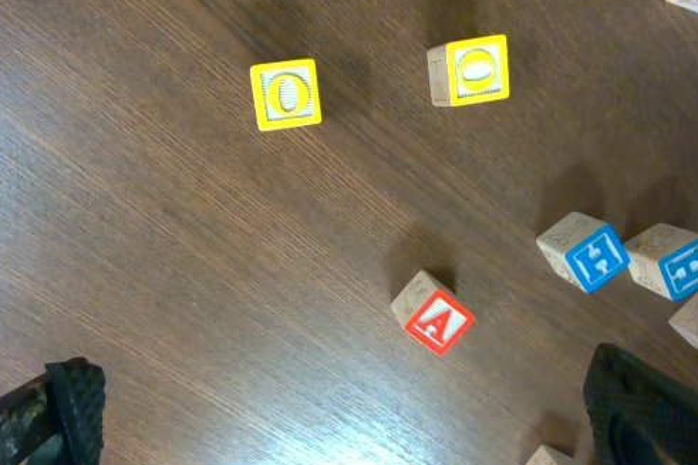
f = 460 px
[request] From the wrist camera, does the cube near x=466, y=63 show up left or right of the gripper?
[reply] right
[request] Moving forward 300 mm along where it's aimed, does the hand stay short of the block near x=580, y=246?
[reply] No
[request] How far must the jaws travel forward to reach the level of the cube near x=466, y=63, in millimeters? Just the number.
[reply] 161
[request] Does the block near x=580, y=246 appear on the left or right relative to the tool tip?
[reply] right
[request] Give the up/down error between the gripper's forward axis and the cube near x=466, y=63, measured in the wrist camera view. Give it in millimeters.
[reply] 42 up
